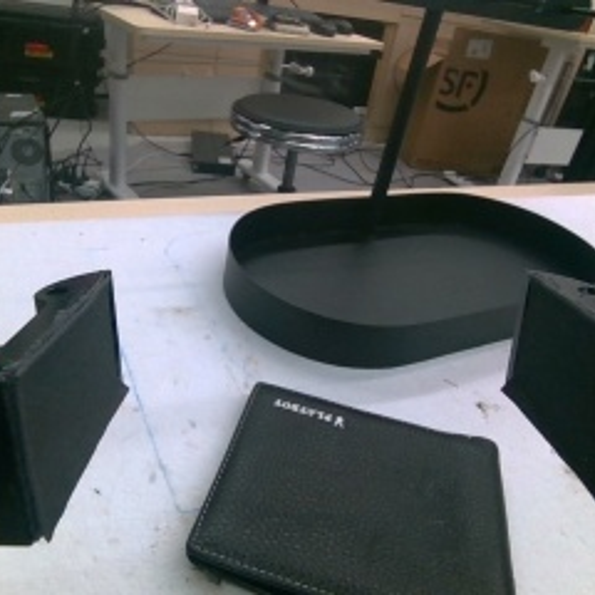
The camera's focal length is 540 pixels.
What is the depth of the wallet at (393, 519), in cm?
20.1
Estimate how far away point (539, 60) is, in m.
2.40
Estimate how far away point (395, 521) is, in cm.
20.1
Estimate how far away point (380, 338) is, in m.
0.29
